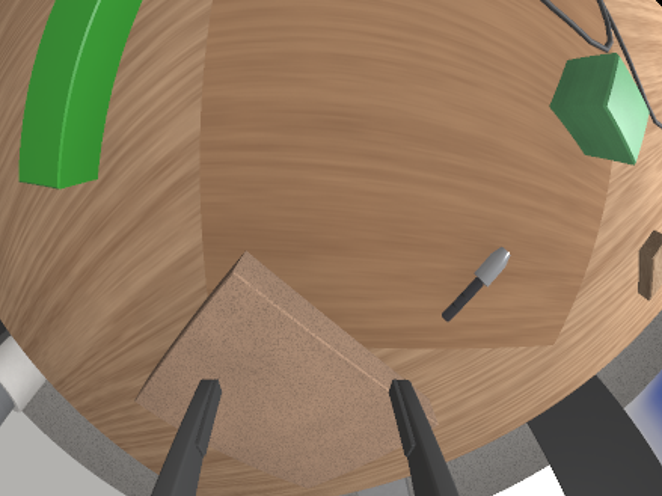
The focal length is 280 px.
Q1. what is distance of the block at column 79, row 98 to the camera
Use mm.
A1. 77

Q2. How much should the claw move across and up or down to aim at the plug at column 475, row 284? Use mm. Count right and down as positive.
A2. [91, -31]

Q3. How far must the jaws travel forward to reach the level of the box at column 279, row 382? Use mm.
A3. 18

